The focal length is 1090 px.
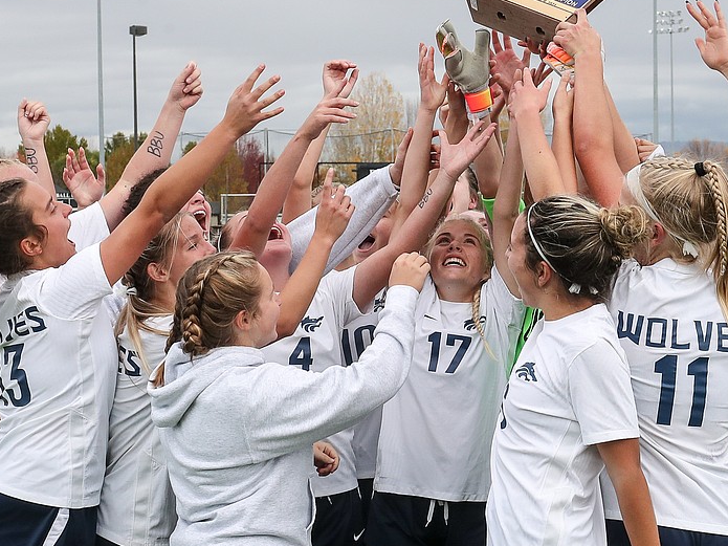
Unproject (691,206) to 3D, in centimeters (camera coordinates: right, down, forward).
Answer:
(89, -18, 294)

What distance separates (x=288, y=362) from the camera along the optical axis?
3.97 metres

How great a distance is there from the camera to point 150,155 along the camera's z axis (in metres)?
4.24

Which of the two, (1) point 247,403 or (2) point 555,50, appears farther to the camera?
(2) point 555,50

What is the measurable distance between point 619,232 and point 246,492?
1227 mm

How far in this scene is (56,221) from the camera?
3.51 m

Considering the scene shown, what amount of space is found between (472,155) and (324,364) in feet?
3.04

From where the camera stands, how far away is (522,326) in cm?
394

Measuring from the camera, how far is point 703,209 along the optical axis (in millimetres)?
2928

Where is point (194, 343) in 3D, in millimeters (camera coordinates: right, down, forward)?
(-469, 194, 3052)

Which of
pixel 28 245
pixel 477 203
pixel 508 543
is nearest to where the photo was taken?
pixel 508 543

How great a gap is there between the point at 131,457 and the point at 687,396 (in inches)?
66.9

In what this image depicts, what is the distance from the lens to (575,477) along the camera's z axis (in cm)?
278

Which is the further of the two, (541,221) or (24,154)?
(24,154)

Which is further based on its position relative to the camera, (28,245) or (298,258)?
(298,258)

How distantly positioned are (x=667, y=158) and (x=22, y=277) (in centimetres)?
200

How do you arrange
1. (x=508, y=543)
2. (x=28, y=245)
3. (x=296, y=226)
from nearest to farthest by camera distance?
(x=508, y=543)
(x=28, y=245)
(x=296, y=226)

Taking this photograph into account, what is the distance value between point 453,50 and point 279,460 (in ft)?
5.37

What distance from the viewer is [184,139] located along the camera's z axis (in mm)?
39296

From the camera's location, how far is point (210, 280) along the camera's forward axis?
3.05 metres

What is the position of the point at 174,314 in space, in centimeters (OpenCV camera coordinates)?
(-56, 12, 325)

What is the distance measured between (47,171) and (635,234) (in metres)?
2.93

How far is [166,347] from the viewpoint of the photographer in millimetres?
3538
